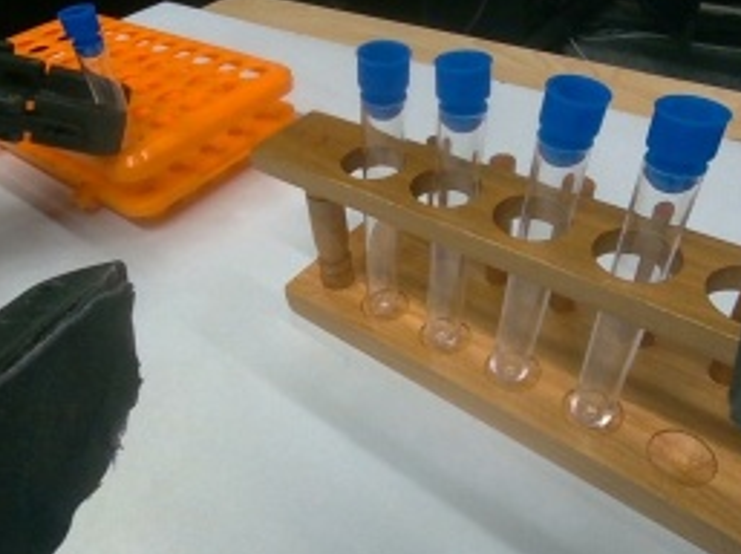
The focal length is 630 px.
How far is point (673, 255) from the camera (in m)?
0.162
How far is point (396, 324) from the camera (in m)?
0.252
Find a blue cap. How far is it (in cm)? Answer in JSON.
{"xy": [575, 96], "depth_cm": 15.3}
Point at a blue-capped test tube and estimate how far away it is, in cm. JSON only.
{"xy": [690, 122], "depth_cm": 13.8}
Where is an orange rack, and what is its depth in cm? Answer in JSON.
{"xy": [209, 105], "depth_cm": 34.5}
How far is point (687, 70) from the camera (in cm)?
172.6
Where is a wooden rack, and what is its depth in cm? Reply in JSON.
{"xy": [676, 463], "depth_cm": 19.4}
